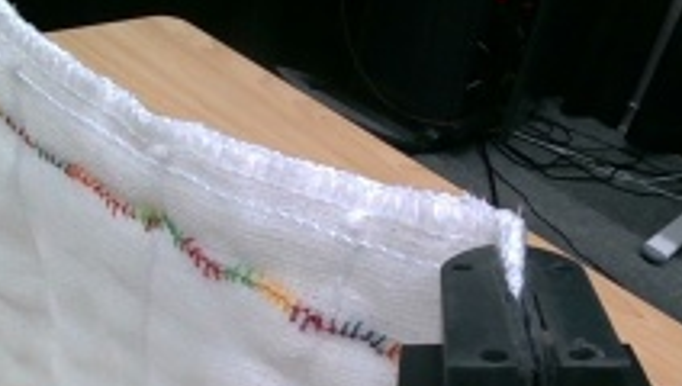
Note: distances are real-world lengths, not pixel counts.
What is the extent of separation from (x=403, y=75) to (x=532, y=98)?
0.58m

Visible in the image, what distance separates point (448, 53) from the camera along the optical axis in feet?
5.58

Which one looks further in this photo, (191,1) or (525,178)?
(525,178)

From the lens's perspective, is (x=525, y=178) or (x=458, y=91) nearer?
(x=458, y=91)

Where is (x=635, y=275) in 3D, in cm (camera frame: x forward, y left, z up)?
(163.0, -72.4, -19.9)

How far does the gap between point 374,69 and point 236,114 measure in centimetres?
125.7

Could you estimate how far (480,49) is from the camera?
1.75 meters

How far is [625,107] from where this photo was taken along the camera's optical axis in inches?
85.77

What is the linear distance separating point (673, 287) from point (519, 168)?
55.5 cm

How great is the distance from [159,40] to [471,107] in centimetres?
131.8

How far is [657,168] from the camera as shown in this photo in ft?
6.79

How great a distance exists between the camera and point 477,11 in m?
1.61

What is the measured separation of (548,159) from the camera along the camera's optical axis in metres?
2.03

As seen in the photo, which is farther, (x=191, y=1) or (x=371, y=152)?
(x=191, y=1)

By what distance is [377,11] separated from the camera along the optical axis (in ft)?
5.71

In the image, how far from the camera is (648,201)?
1.93 m

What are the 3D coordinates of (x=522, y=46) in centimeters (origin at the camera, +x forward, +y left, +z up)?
(181.2, -47.6, 38.2)

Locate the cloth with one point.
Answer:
[24, 336]
